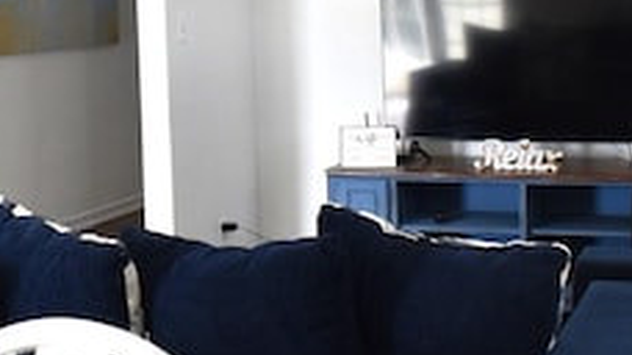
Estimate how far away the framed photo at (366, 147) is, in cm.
561.7
